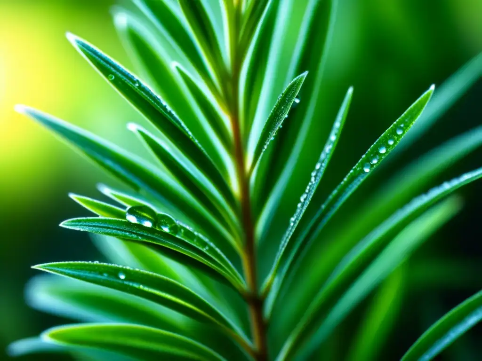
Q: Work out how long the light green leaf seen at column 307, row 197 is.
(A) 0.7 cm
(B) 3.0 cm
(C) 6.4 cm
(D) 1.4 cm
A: B
